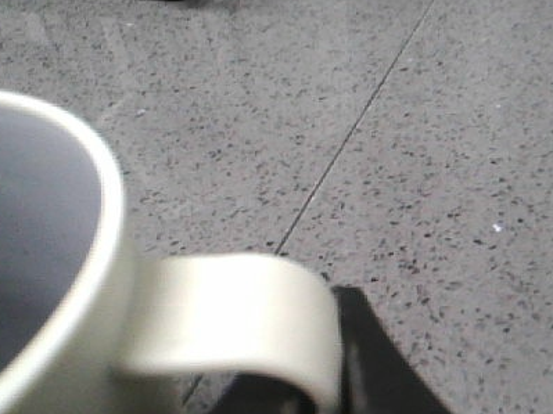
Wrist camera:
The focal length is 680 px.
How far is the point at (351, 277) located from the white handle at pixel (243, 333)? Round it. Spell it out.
Thirteen centimetres
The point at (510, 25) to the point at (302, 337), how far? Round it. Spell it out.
Twenty-eight centimetres
